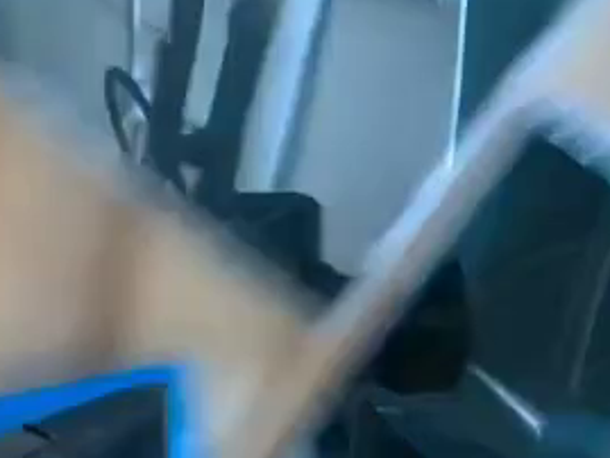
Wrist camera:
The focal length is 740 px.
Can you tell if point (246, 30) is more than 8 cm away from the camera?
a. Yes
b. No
a. Yes
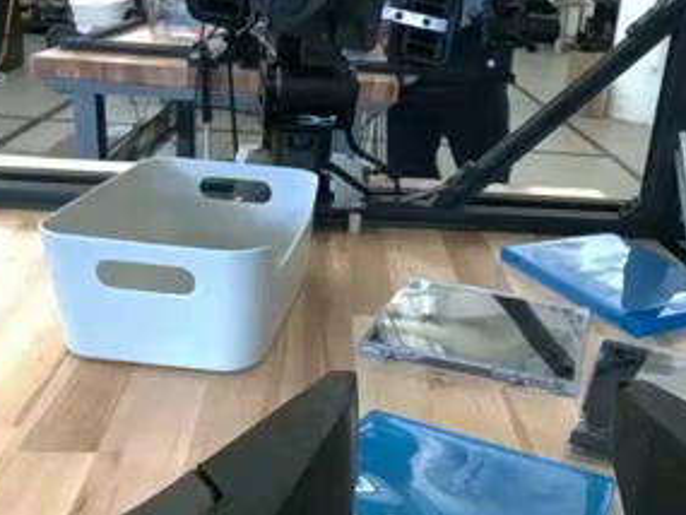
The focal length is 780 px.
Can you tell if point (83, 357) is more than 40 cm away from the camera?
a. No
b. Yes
b. Yes
